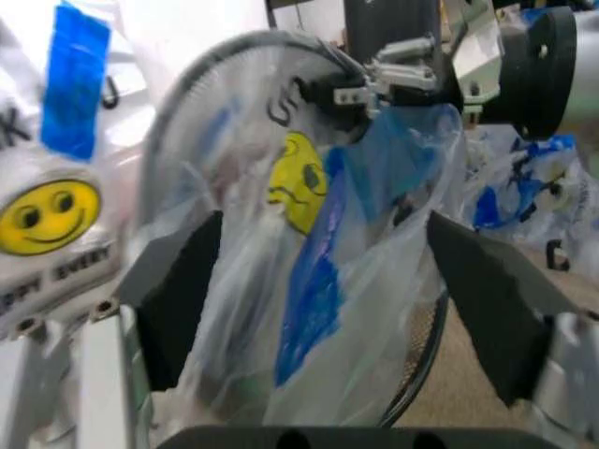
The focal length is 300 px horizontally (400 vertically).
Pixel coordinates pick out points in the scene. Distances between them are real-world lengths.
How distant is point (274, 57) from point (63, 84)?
10.60 inches

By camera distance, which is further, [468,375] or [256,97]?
[468,375]

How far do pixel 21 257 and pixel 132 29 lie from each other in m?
0.277

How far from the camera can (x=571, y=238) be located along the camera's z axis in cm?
63.4

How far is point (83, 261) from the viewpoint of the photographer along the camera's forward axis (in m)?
0.387

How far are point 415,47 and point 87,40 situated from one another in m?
0.363

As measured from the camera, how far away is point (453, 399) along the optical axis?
0.487 m

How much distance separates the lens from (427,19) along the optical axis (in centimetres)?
63.8

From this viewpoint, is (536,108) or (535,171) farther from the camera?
(535,171)

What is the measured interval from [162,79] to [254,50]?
1.062 ft

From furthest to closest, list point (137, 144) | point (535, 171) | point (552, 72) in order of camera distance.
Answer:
point (535, 171), point (137, 144), point (552, 72)

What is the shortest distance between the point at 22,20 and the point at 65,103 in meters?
0.072

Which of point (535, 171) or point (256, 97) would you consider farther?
point (535, 171)

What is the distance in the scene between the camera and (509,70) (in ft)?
0.698

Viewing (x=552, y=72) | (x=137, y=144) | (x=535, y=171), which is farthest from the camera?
(x=535, y=171)

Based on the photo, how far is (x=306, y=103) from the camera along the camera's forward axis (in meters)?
0.268

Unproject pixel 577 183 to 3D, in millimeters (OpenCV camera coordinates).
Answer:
(585, -69, 631)

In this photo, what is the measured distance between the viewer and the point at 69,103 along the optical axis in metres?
0.351

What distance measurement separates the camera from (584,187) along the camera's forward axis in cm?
63.5

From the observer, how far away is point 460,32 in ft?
0.727

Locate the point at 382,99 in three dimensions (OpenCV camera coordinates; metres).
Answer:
(0.068, -0.077, 0.244)

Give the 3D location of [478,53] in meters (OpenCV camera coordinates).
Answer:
(0.127, -0.091, 0.211)

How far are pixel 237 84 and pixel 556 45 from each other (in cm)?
21.7
